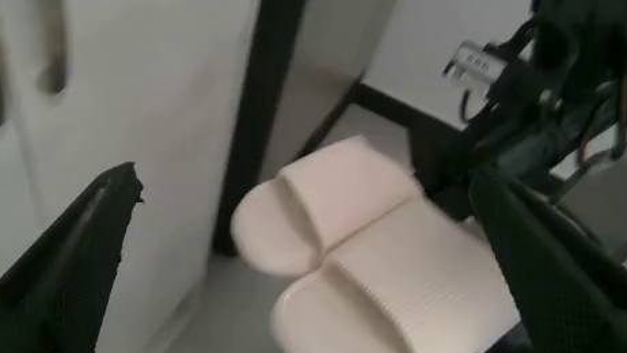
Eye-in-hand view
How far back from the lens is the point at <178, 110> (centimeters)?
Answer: 32.3
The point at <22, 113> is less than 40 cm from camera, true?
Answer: yes
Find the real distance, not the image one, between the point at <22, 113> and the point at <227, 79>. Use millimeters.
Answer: 213
